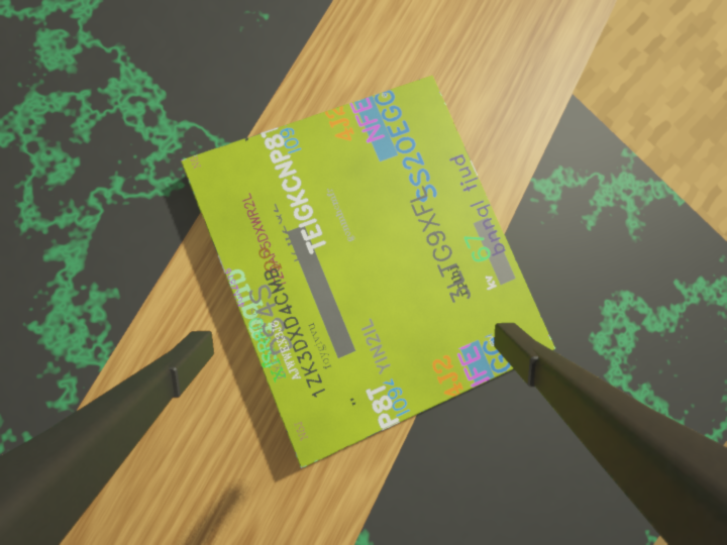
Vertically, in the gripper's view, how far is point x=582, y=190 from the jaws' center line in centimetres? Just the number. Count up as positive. +5
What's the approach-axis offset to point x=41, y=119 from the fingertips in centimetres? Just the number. 16
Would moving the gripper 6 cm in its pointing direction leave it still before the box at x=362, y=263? yes
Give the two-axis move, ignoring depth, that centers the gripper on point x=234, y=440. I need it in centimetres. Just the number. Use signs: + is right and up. -8, -11
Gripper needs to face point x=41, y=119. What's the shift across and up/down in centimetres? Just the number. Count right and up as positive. -22, +10
